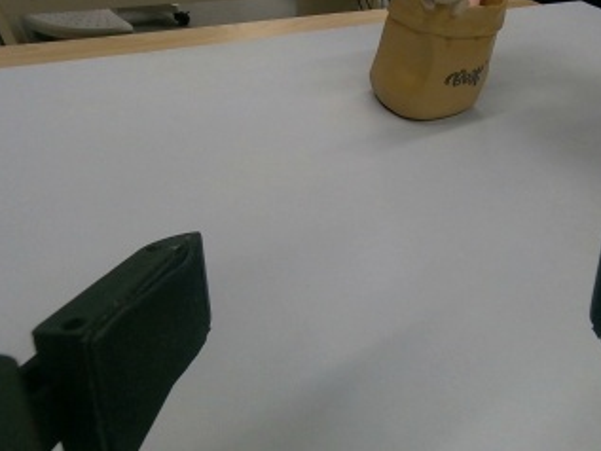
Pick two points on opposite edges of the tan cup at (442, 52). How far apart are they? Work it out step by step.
Real size: about 7.7 cm
Endpoints: (381, 35), (488, 66)
Size in pixels = sqrt((488 - 381)^2 + (66 - 35)^2) = 111 px
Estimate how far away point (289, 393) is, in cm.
14.6
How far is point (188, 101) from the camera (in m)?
0.281
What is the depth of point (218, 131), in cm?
25.9
